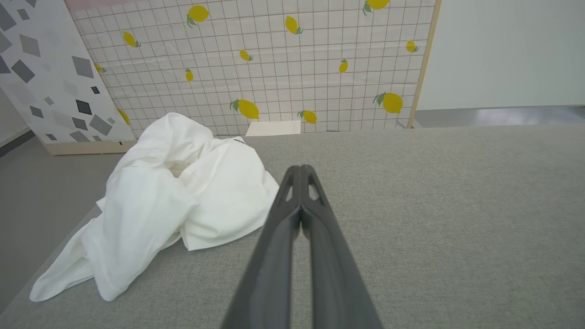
Q: From where this photo was taken, how far away is the surface at [144, 20]? (in millimeters)
A: About 748 millimeters.
Q: Ranking the surface at [137, 130] and the surface at [193, 301] by distance from the camera, which comes out farther?
A: The surface at [137, 130].
Q: Which is nearer to the camera, would you say: the surface at [451, 196] or the surface at [81, 117]?
A: The surface at [451, 196].
Q: quick q: the surface at [494, 114] under 590 millimeters from the cam? Reply YES or NO.
A: NO.
Q: How far is the surface at [310, 72] from the surface at [81, 117]? (in millimeters)
A: About 1020 millimeters.
Q: Estimate the distance from the camera to the surface at [310, 72]. (in millimeters)
A: About 827 millimeters.
Q: Estimate how far the surface at [144, 20] lies from the surface at [451, 196] in the physical scene. (in millimeters)
A: About 982 millimeters.
